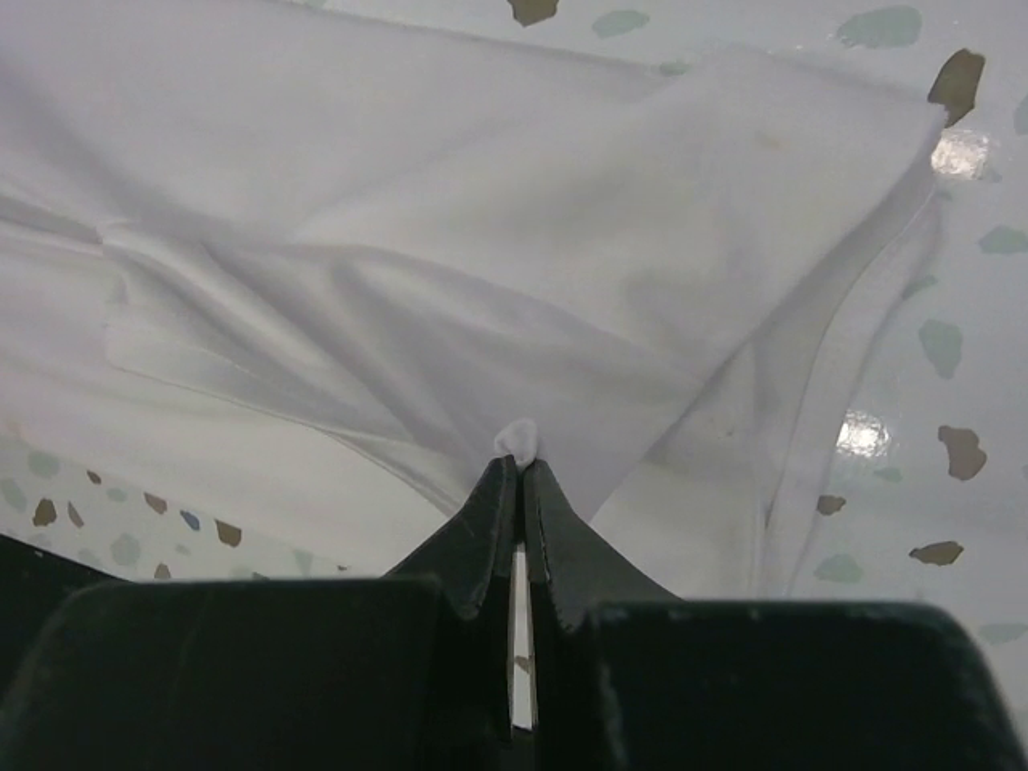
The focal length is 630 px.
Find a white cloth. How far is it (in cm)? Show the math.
Position in the image: (405, 241)
Edges: (426, 498), (473, 39)
Apparent span = sqrt((473 - 426)^2 + (498 - 39)^2) = 461 px
Physical span: about 16.3 cm
Distance = focal length * physical span / apparent span = 630 * 16.3 / 461 = 22.3 cm
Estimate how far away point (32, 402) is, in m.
0.291
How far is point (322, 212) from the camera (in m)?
0.231
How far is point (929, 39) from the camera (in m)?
0.174
